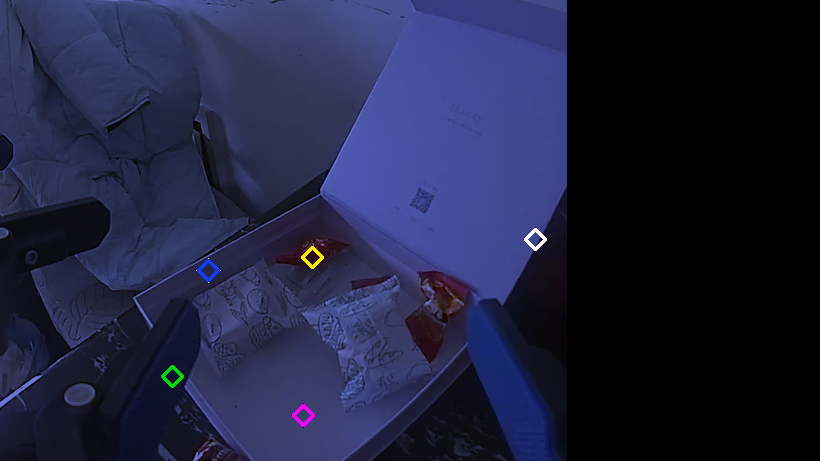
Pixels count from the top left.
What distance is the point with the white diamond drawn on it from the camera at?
313 mm.
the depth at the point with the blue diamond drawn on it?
419 mm.
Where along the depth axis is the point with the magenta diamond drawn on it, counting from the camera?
341 mm.
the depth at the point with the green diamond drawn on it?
96 mm.
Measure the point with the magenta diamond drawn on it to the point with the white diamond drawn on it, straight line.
236 mm.
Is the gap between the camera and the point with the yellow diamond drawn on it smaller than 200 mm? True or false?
False.
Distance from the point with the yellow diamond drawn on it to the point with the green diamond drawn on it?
322 mm.
